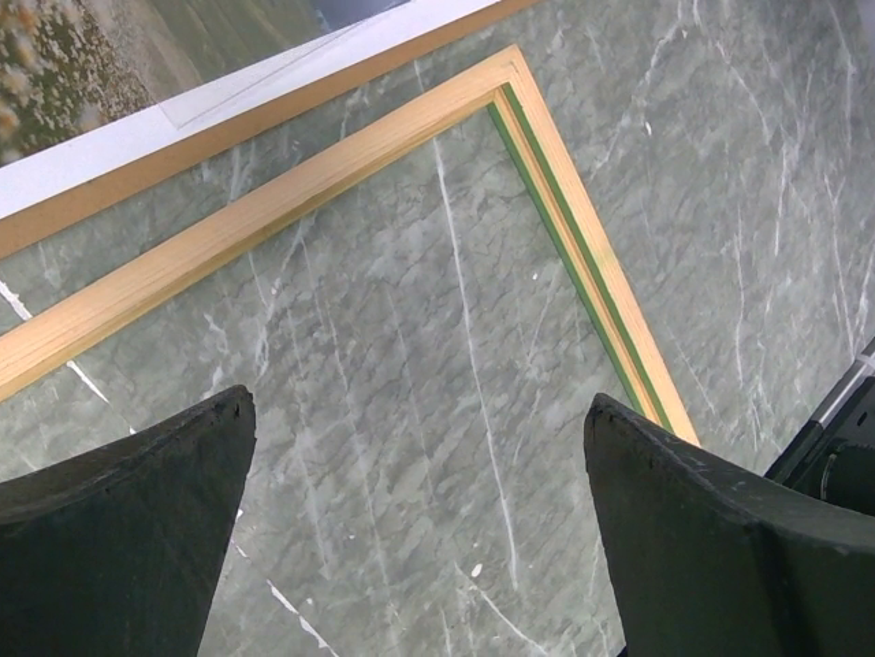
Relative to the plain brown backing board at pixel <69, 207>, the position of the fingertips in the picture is lower.
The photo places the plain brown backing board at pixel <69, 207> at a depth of 23.1 centimeters.
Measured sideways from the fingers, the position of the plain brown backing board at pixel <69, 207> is 14.3 centimeters left.
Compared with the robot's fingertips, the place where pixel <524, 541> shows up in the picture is lower.
